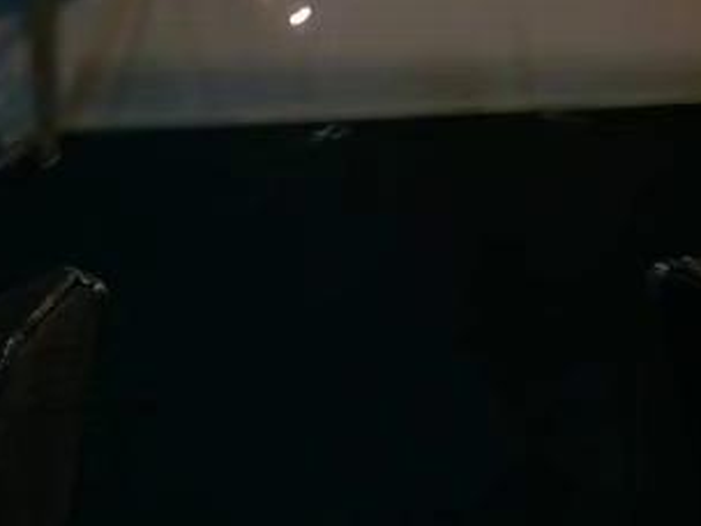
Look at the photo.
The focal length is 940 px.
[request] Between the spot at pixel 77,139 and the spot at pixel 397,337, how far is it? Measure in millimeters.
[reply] 507 mm
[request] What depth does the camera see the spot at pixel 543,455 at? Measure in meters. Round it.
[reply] 0.90 m
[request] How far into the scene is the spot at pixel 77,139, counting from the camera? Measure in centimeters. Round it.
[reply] 119 cm
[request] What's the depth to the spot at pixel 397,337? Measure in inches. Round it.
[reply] 38 in
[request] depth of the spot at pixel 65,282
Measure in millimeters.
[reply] 102 mm
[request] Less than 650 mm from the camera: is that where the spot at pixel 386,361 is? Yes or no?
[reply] no
